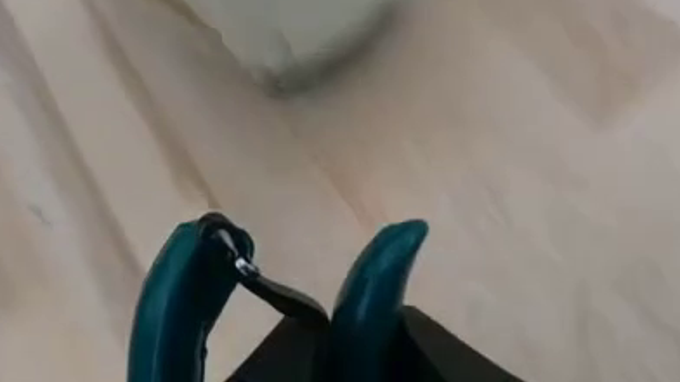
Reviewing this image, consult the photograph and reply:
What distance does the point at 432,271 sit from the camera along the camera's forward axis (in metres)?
0.22

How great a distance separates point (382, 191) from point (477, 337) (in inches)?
2.68

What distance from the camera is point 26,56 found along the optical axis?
315mm

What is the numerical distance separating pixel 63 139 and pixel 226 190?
10.4cm

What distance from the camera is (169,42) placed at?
0.29 meters

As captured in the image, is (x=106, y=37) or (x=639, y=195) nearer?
(x=639, y=195)

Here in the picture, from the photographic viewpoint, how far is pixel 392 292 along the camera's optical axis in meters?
0.09

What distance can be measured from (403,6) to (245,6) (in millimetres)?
93

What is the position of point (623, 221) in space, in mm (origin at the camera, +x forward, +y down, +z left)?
(206, 11, -100)

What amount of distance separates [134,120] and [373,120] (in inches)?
4.84

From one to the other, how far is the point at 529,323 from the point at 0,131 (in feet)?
0.94

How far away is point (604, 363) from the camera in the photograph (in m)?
0.19

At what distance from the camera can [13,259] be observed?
0.885 feet

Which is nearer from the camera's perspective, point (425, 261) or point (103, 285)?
point (425, 261)

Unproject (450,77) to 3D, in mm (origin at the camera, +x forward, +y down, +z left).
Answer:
(242, -47, -45)

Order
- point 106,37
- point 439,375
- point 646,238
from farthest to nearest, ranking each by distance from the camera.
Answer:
point 106,37, point 646,238, point 439,375

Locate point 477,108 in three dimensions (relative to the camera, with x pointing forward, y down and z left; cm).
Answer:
(23.4, -3.3, -5.5)

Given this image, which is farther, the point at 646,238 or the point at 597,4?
the point at 597,4

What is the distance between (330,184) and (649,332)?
128 mm

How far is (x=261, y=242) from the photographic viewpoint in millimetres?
239

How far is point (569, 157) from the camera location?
219 mm

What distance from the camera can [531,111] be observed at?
0.23 meters

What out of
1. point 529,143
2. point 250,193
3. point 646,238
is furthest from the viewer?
point 250,193
